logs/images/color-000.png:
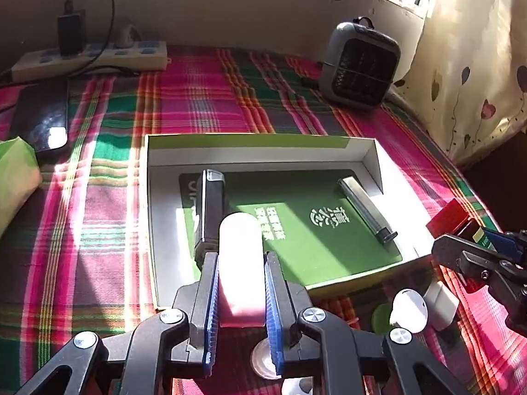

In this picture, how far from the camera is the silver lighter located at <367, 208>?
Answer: 0.246 m
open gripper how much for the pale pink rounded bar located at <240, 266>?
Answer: 0.018 m
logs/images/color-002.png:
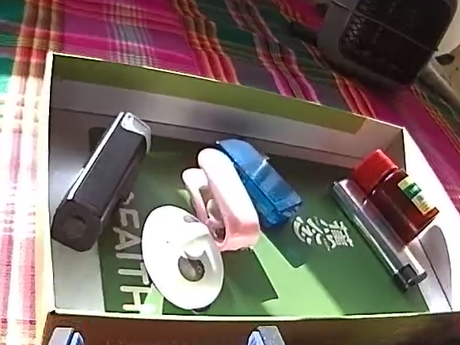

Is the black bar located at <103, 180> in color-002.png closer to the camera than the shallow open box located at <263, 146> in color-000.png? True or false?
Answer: true
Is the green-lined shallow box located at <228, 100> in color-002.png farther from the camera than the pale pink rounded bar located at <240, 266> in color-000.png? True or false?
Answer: true
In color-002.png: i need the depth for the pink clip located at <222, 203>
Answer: 0.215 m
